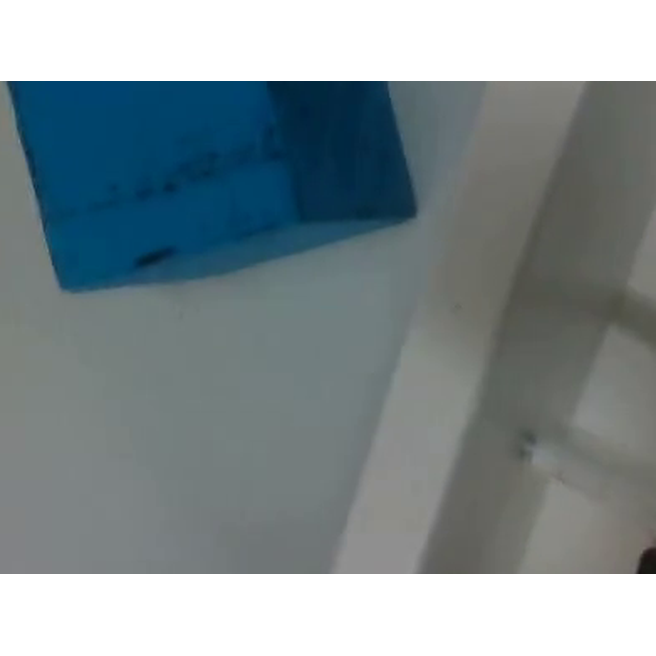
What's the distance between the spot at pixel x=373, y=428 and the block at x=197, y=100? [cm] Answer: Best guess: 8.0 cm.
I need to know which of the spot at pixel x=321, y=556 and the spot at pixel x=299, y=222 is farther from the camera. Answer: The spot at pixel x=321, y=556, I'd say.
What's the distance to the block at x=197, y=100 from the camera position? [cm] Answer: 16.6 cm.
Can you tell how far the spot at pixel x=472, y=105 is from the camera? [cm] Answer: Depth: 19.8 cm.
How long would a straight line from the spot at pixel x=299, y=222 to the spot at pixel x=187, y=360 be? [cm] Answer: I'd say 8.7 cm.
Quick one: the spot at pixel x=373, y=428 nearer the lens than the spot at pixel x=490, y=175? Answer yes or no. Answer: No
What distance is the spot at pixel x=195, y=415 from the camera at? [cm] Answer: It's about 24.0 cm away.
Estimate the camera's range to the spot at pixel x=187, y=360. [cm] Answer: Roughly 24.0 cm from the viewpoint.
